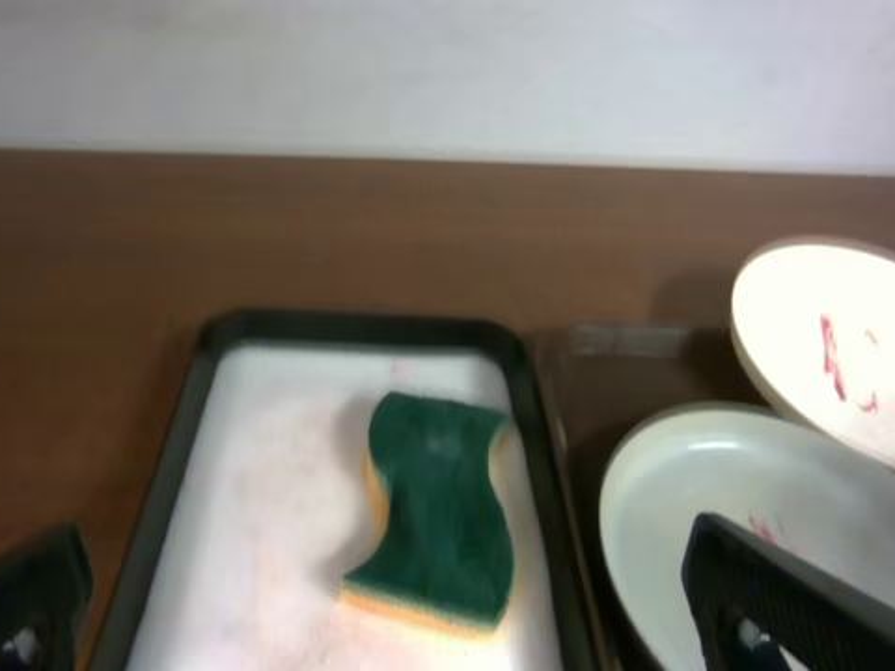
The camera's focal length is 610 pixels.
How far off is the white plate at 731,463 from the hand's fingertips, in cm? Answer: 32.0 cm.
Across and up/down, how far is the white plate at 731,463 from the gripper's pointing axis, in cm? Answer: It's 19.6 cm right and 14.5 cm down in the gripper's frame.
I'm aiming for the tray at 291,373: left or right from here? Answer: The tray at 291,373? left.
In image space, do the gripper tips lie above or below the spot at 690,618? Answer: The gripper tips appear above the spot at 690,618 in the picture.
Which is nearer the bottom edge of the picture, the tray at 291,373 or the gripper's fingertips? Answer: The gripper's fingertips are closer to the bottom edge than the tray at 291,373.
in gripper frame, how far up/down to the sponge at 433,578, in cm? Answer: For the arm to point straight at the sponge at 433,578, its up/down shift in gripper coordinates is 13.3 cm down.
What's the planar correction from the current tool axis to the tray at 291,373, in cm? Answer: The sideways and vertical offset from the gripper's axis to the tray at 291,373 is 6.0 cm left and 10.9 cm down.
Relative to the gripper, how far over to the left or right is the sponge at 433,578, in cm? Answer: Estimate: 1.9 cm right.
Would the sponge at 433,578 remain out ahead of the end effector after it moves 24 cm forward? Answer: nope
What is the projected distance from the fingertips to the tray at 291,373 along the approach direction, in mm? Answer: 248 mm along the approach axis.
